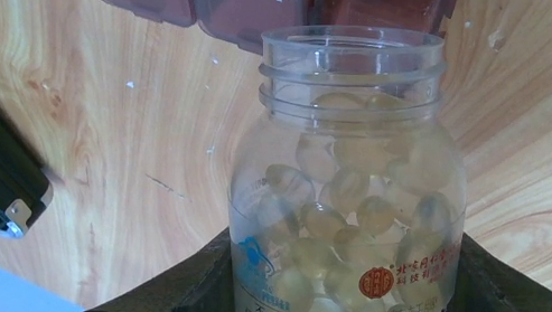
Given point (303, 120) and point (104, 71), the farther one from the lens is point (104, 71).
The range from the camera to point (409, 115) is 8cm.
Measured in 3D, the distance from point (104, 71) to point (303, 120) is 14cm.
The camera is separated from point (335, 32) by 9cm.
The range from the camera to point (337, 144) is 8cm.
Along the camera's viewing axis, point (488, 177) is 15cm out.
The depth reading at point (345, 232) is 8cm.
